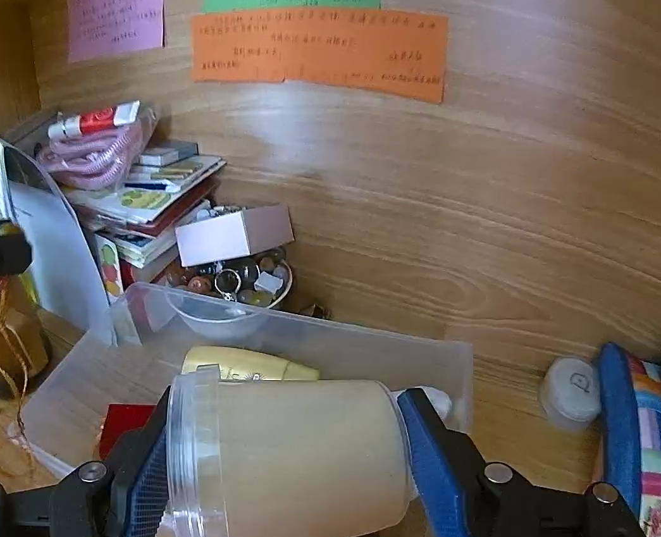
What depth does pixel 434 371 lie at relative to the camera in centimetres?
25.3

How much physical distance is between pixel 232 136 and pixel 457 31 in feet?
0.676

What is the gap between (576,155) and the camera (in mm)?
229

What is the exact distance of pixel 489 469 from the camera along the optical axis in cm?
7.5

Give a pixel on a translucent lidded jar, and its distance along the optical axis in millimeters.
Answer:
[293,467], 88 millimeters

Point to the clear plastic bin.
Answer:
[451, 365]

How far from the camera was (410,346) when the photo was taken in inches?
9.88

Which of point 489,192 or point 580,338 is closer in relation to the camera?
point 489,192

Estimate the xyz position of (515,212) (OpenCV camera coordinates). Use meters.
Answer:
(0.140, -0.044, 0.270)

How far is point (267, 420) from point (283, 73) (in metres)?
0.265

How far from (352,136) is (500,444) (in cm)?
26.5

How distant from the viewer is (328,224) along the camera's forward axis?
33.5 cm

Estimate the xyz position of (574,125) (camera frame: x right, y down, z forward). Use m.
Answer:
(0.171, -0.101, 0.220)

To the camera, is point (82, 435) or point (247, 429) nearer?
point (247, 429)

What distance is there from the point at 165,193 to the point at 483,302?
0.275m

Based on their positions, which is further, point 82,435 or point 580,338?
point 580,338

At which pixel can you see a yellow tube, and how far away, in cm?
[248, 367], 27.0 cm

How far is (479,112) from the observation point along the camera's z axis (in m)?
0.244

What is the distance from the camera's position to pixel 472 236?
0.293 metres

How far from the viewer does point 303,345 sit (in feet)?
0.894
